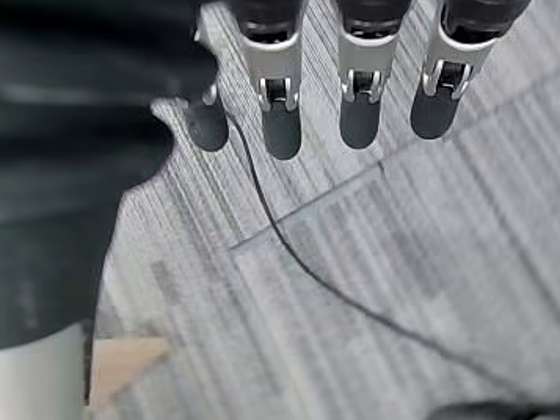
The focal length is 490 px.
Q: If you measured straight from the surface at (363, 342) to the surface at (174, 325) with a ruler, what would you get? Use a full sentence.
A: The actual distance between the surface at (363, 342) and the surface at (174, 325) is close to 255 millimeters.
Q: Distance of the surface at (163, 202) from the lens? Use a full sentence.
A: The range from the camera to the surface at (163, 202) is 694 millimeters.
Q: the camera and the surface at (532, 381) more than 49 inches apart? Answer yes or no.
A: no
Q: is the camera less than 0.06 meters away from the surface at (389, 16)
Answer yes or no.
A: no
